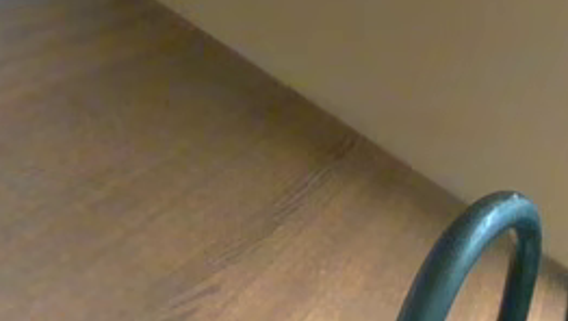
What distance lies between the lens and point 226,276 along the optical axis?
0.645 m

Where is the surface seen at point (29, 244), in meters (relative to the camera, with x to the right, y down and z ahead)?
(-0.195, 0.065, 0.598)

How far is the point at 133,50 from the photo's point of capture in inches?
34.77

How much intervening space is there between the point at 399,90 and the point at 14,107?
1.437ft

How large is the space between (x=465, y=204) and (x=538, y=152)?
4.81 inches

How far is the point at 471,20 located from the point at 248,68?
0.307 m

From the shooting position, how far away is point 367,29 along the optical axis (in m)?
0.887

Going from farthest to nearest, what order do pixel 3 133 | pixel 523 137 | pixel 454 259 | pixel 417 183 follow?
pixel 417 183, pixel 523 137, pixel 3 133, pixel 454 259

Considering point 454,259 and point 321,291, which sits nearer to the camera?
point 454,259

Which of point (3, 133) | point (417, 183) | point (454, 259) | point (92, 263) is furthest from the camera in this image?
point (417, 183)

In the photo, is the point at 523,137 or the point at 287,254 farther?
the point at 523,137

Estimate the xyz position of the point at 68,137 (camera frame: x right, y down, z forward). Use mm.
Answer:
(-200, -22, 715)

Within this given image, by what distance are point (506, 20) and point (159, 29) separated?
0.444 meters

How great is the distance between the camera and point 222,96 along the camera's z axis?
882 mm

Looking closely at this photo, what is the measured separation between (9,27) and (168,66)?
17.1 centimetres

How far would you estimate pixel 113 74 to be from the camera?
825mm

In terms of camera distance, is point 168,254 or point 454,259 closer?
point 454,259

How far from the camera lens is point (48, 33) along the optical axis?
33.18 inches

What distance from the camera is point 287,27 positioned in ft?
3.088

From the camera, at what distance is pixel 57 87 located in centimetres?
76.8

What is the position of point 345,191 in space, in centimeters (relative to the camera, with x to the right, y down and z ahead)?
(7.4, 3.6, 82.0)

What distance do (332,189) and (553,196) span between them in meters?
0.282

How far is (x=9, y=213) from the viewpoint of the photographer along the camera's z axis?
0.616m
